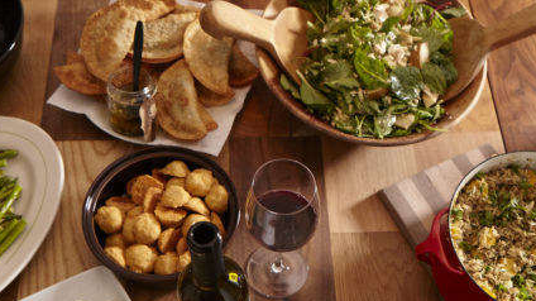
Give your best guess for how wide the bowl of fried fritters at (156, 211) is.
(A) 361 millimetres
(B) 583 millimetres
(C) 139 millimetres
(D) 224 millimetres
(D) 224 millimetres
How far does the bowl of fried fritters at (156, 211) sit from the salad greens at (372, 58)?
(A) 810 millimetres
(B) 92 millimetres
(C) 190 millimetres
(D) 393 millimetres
(D) 393 millimetres
